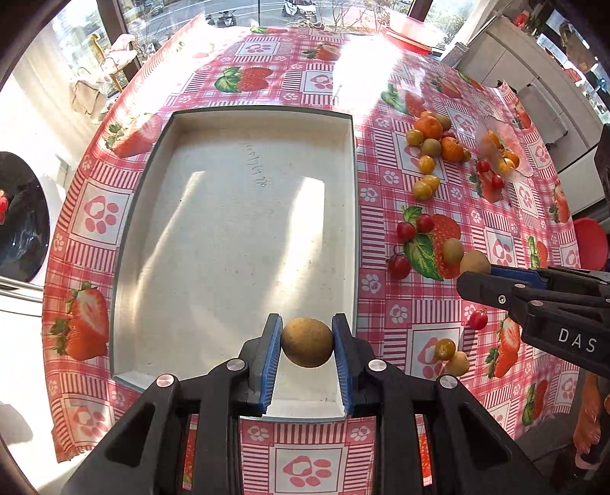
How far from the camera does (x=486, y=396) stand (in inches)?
7.72

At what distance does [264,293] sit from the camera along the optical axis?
201 mm

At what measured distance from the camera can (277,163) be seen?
0.231 meters

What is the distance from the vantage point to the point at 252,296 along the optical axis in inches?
7.83

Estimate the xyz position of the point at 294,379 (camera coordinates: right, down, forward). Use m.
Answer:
(-0.011, 0.104, 0.187)

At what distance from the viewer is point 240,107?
21.1 centimetres

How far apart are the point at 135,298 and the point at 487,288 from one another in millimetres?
293

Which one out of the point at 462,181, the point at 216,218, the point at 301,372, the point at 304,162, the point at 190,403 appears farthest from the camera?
the point at 462,181

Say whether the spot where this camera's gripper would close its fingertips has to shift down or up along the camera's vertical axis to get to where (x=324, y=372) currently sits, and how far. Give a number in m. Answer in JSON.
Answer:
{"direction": "down", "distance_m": 0.064}

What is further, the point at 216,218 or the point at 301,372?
the point at 216,218

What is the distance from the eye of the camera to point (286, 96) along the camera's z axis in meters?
0.267

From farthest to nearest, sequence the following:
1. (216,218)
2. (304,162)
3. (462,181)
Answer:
(462,181) > (304,162) > (216,218)

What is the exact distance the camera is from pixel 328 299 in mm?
205

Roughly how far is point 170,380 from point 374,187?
24.8 cm

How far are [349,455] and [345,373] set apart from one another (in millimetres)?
184

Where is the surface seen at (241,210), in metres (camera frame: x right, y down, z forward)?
(-0.062, -0.047, 0.216)

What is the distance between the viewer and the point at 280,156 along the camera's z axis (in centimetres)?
23.3

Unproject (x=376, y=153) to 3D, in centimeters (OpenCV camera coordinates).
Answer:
(8.3, -12.8, 25.5)

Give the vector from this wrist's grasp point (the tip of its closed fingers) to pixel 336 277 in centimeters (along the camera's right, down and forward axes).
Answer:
(2.6, -1.9, 8.0)

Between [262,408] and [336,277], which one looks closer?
[262,408]

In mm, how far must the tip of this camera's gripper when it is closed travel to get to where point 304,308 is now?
71

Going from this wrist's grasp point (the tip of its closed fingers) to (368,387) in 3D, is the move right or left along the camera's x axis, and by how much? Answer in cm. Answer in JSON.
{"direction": "right", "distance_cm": 2.2}

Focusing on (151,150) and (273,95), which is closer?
(151,150)

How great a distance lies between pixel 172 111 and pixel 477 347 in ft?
1.658

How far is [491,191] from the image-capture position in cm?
26.8

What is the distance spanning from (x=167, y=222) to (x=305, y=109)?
0.188 meters

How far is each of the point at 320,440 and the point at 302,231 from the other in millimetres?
203
